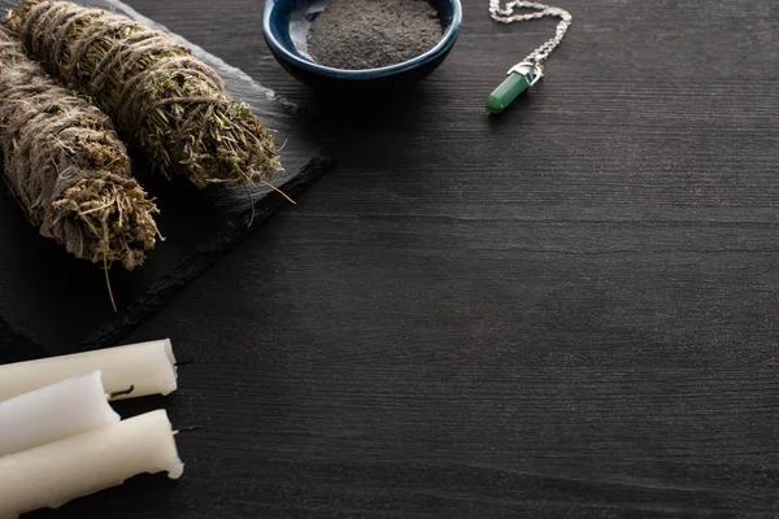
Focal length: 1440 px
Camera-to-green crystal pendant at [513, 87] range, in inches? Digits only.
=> 30
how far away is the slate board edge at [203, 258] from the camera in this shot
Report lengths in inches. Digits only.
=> 27
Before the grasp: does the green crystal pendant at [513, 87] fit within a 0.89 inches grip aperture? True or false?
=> true
